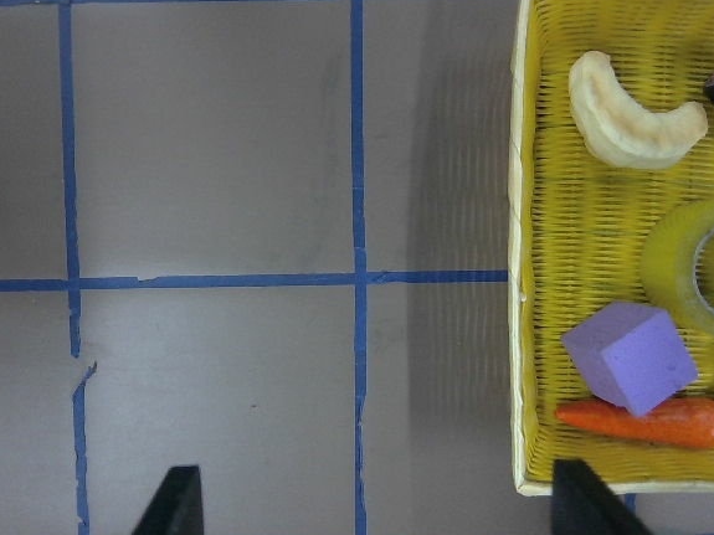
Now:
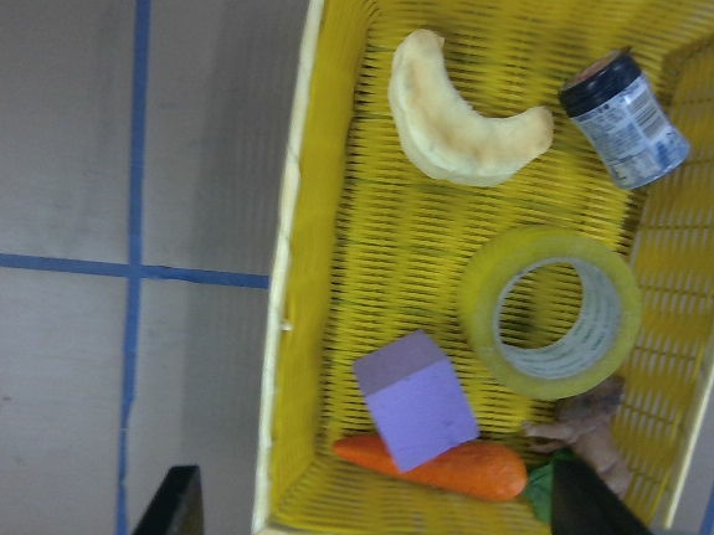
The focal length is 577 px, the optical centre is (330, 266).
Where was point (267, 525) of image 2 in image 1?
[525, 480]
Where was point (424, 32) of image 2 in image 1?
[594, 52]
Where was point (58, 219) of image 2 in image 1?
[295, 240]
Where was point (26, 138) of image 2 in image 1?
[267, 176]
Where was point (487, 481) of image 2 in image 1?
[701, 425]
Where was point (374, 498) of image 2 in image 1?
[601, 455]
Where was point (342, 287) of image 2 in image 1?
[542, 271]
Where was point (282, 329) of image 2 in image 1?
[520, 300]
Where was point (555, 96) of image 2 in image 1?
[699, 93]
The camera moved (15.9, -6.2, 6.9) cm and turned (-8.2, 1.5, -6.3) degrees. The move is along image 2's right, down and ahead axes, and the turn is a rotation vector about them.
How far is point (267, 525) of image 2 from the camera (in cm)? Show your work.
In image 1: (525, 480)
Lens distortion: small
With the camera's turn undone = (525, 480) rotated by (8.2, -1.5, 6.3) degrees = (481, 407)
Parallax in x = 481 - 267 = 214 px
Pixels from centre = 481 - 330 = 151 px
Depth = (focal length * move right - pixels from centre * move ahead) / parallax = (577 * 15.9 - 151 * 6.9) / 214 = (9174.3 - 1041.9) / 214 = 8132.4 / 214 = 38.0 cm
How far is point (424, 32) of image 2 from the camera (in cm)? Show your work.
In image 1: (594, 52)
Lens distortion: small
With the camera's turn undone = (594, 52) rotated by (8.2, -1.5, 6.3) degrees = (619, -12)
Parallax in x = 619 - 424 = 195 px
Pixels from centre = 619 - 330 = 289 px
Depth = (focal length * move right - pixels from centre * move ahead) / parallax = (577 * 15.9 - 289 * 6.9) / 195 = (9174.3 - 1994.1) / 195 = 7180.2 / 195 = 36.8 cm
